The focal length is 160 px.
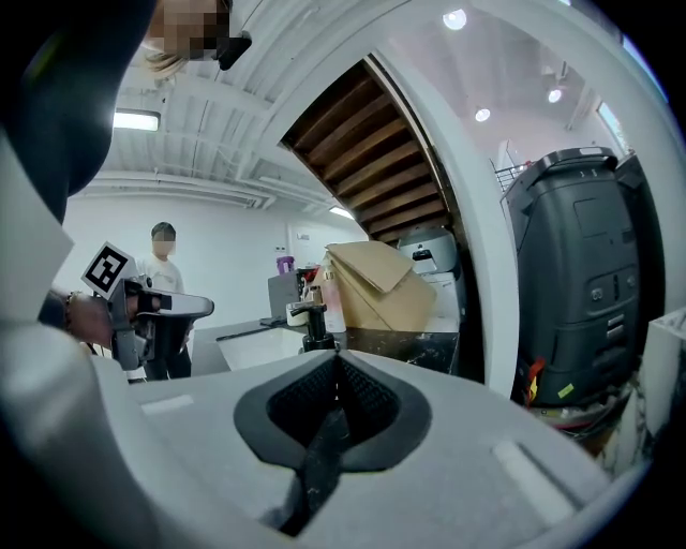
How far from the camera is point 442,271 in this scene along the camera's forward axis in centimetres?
115.8

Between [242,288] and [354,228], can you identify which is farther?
[354,228]

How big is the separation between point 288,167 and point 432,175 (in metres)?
1.762

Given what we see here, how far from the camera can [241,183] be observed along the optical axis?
6.775ft

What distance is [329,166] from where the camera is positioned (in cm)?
182.4

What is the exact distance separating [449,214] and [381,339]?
219.2 centimetres

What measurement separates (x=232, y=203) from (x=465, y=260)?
327.2 centimetres

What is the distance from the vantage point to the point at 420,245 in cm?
126.9

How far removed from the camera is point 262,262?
8.269ft

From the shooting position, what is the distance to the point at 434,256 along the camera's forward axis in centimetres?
120.0

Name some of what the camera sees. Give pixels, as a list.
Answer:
- small dark bottle (312, 328)

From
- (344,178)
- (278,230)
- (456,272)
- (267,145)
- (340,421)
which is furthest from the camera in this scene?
(278,230)

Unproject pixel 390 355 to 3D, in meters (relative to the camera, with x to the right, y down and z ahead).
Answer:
(0.103, 0.174, 0.307)

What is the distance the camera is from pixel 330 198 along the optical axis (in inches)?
115.84

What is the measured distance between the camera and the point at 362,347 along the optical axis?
37.3 cm

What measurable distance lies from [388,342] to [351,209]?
2.144 metres

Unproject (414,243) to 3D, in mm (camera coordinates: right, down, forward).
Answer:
(627, -239, 1310)

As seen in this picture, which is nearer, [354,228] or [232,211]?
[232,211]
